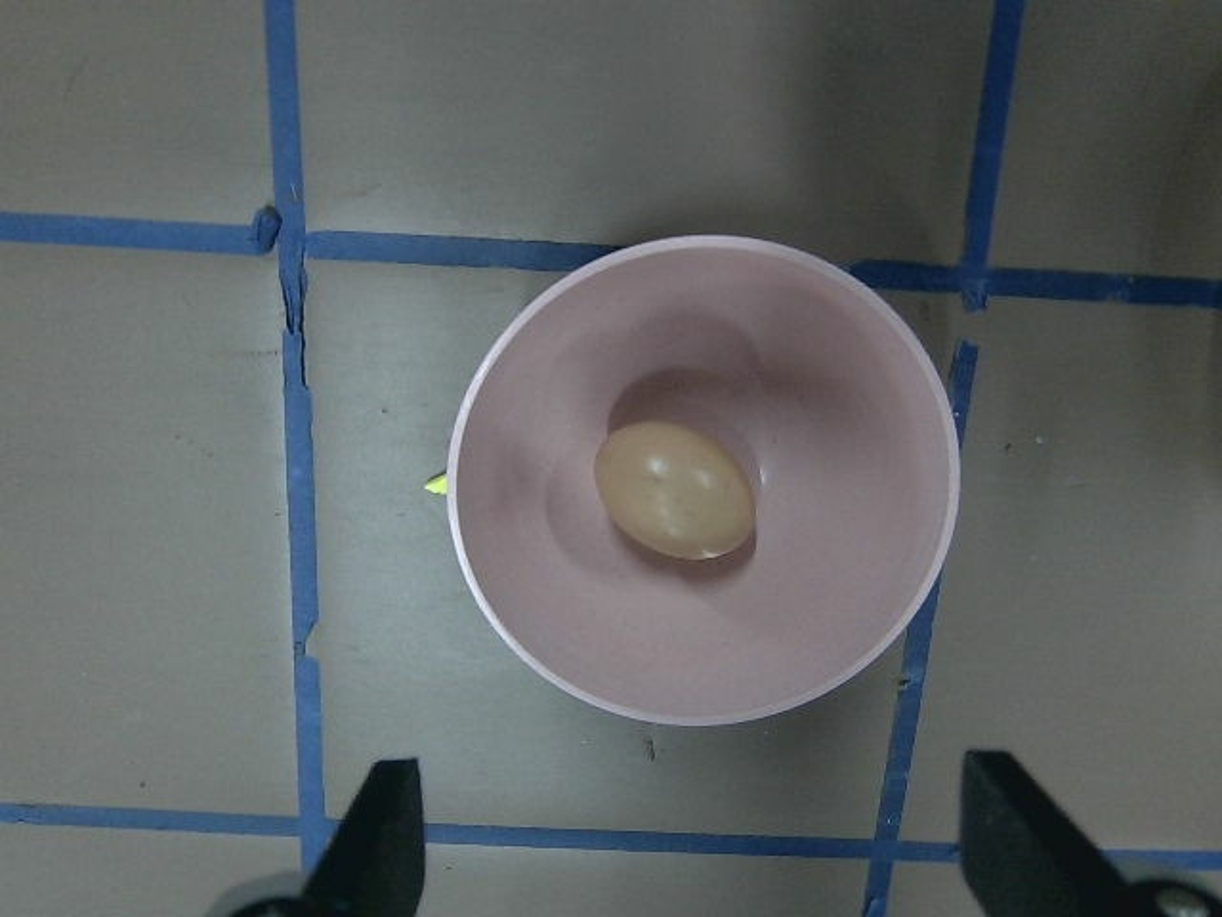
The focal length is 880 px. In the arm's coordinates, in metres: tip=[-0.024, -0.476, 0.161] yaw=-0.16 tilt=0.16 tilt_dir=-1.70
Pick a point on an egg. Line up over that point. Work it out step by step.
Egg: at (676, 491)
Where the gripper would land: (651, 529)
Gap right in the picture ≈ 0.009 m
Gap up in the picture ≈ 0.013 m
Picture right, in the arm's axes = (cos(yaw), sin(yaw)) = (cos(-0.16), sin(-0.16)) = (0.987, -0.159)
Picture up, in the arm's axes = (-sin(yaw), cos(yaw)) = (0.159, 0.987)
Move = gap right * picture right + gap up * picture up = 0.009 * (0.987, -0.159) + 0.013 * (0.159, 0.987) = (0.011, 0.011) m
New position = tip + move = (-0.024, -0.476) + (0.011, 0.011) = (-0.013, -0.465) m
Distance to move = sqrt(0.011^2 + 0.011^2) = 0.016 m
Lined up to begin with (within 0.02 m)? 0.016 < 0.02, so yes
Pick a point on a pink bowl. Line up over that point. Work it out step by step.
Pink bowl: at (749, 342)
Where the gripper would land: (651, 529)
Gap right in the picture ≈ 0.035 m
Gap up in the picture ≈ 0.057 m
Picture right, in the arm's axes = (cos(yaw), sin(yaw)) = (cos(-0.16), sin(-0.16)) = (0.987, -0.159)
Picture up, in the arm's axes = (-sin(yaw), cos(yaw)) = (0.159, 0.987)
Move = gap right * picture right + gap up * picture up = 0.035 * (0.987, -0.159) + 0.057 * (0.159, 0.987) = (0.044, 0.051) m
New position = tip + move = (-0.024, -0.476) + (0.044, 0.051) = (0.020, -0.425) m
Distance to move = sqrt(0.044^2 + 0.051^2) = 0.067 m
Lined up to begin with (within 0.02 m)? 0.067 >= 0.02, so no
